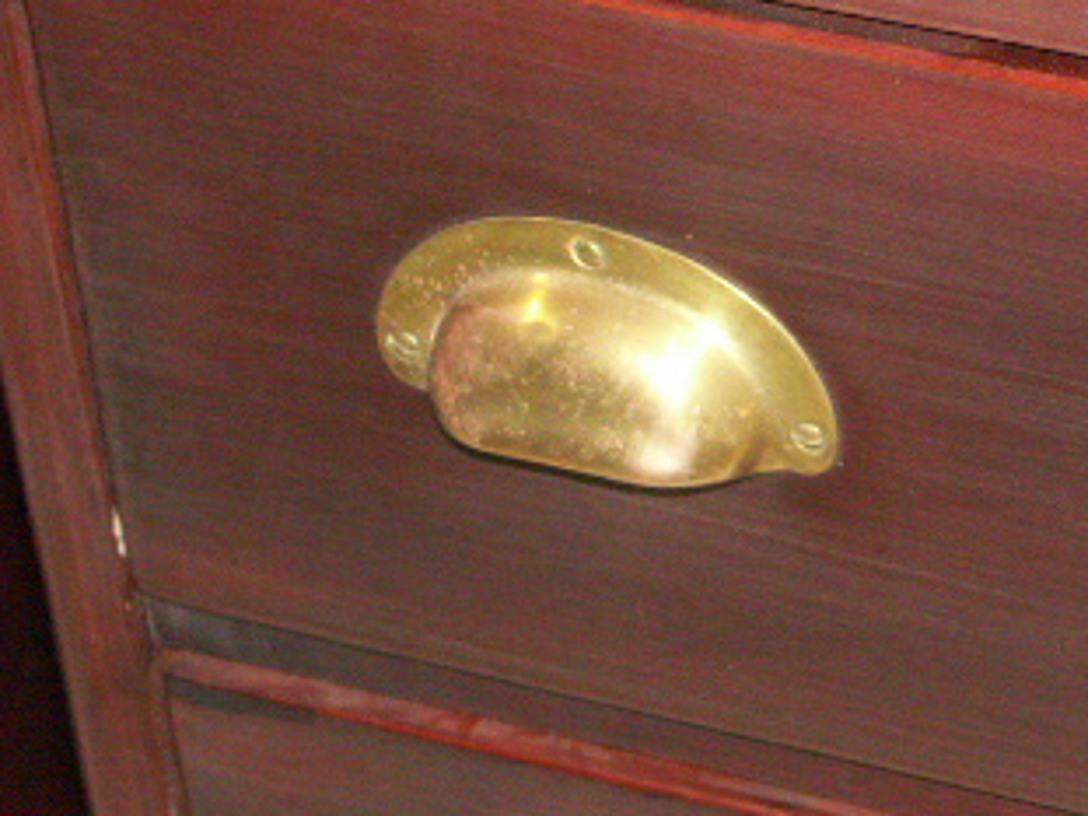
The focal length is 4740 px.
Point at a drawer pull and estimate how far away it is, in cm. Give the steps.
Position in the image: (603, 358)
Edges: (386, 292), (837, 429)
Size in the image = √((837 − 386)² + (429 − 292)²) = 471 px
Physical size ≈ 9.6 cm
Distance = focal length × physical size ÷ size in the image = 4740 × 9.6 ÷ 471 = 96.6 cm
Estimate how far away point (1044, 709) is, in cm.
100.4
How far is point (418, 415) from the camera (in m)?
1.015
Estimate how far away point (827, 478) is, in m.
0.985
